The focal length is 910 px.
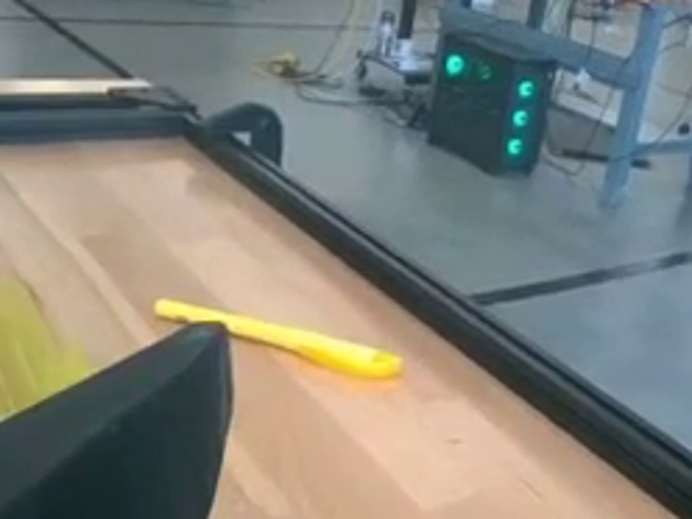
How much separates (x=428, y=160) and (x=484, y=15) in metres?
0.885

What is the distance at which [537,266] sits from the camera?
296.2 cm

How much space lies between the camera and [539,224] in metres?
3.333

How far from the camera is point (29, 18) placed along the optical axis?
4775 millimetres

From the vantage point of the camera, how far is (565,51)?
12.297 ft

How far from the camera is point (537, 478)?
40.9cm

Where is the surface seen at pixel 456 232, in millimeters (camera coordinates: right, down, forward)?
(394, -96, 3171)

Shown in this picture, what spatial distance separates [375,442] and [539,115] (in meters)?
3.586

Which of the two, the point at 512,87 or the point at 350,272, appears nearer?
the point at 350,272

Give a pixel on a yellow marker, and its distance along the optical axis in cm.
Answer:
(277, 339), 49.2 cm

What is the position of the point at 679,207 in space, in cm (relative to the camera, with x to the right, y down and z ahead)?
(142.0, -22.0, 372.1)

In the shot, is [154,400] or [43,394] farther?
[43,394]

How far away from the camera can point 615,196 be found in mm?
3646

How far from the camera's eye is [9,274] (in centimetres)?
53.4

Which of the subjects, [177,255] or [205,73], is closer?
[177,255]

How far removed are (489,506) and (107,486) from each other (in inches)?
13.08

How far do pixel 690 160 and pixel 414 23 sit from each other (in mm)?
1779

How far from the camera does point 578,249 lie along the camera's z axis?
3.140 meters
